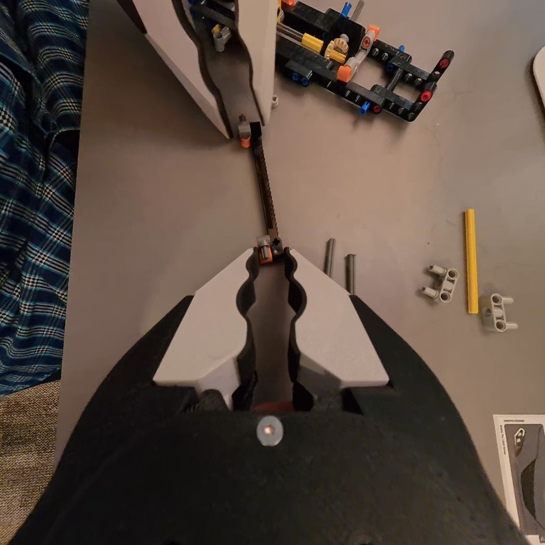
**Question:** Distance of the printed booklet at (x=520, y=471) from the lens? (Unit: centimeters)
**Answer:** 13.4 centimeters

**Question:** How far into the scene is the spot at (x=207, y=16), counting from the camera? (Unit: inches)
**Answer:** 6.9 inches

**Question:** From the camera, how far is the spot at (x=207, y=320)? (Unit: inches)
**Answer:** 3.2 inches

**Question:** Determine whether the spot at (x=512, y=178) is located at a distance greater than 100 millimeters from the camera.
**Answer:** Yes

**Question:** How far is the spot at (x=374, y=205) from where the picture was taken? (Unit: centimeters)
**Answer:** 16.3 centimeters

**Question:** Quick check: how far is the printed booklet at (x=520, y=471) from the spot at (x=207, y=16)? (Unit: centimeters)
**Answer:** 37.1 centimeters

